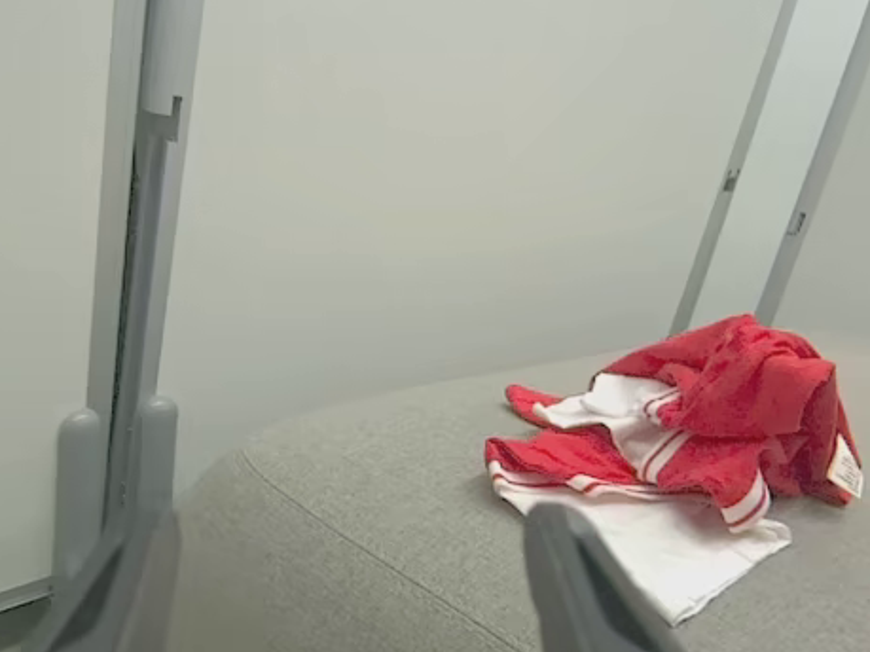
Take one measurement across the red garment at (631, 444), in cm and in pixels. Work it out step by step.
Actual size ≈ 18.5 cm
Opposite edges: (497, 474), (838, 399)
Apparent size = √((838 − 497)² + (474 − 399)²) = 349 px
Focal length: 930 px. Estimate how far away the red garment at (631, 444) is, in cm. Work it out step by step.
Depth = focal length × actual size / apparent size = 930 × 18.5 / 349 = 49.3 cm
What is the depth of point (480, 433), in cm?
58.2
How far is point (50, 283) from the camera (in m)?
0.71
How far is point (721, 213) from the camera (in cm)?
152.4
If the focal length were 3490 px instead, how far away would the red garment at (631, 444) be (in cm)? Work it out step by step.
Depth = focal length × actual size / apparent size = 3490 × 18.5 / 349 = 185.0 cm
